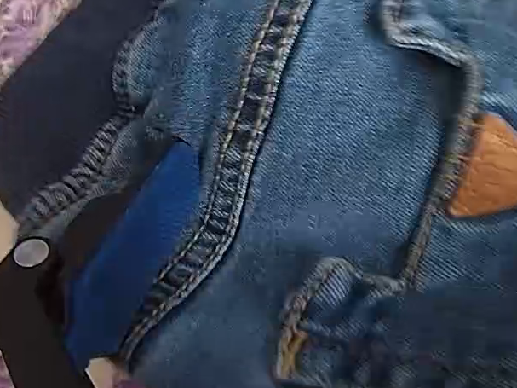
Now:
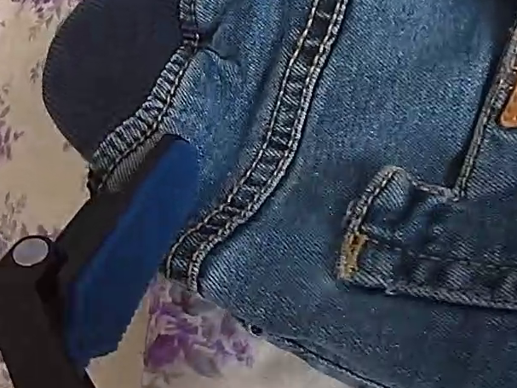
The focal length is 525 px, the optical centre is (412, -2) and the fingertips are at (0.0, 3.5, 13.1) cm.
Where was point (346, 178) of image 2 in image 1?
[285, 268]
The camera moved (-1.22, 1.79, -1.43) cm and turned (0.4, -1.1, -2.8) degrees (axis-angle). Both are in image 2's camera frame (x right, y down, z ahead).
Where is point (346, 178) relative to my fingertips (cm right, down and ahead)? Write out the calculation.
In image 1: (285, 268)
Lens distortion: too large to triangulate
Estimated depth ≈ 10.5 cm
Right of the camera ≈ -1.4 cm
Down from the camera ≈ 3.8 cm
From the fingertips = (right, down, depth) − fingertips = (-1.4, 3.8, 10.5) − (0.0, 3.5, 13.1) = (-1.4, 0.3, -2.6) cm
If I closed now, would that point be between the fingertips? maybe
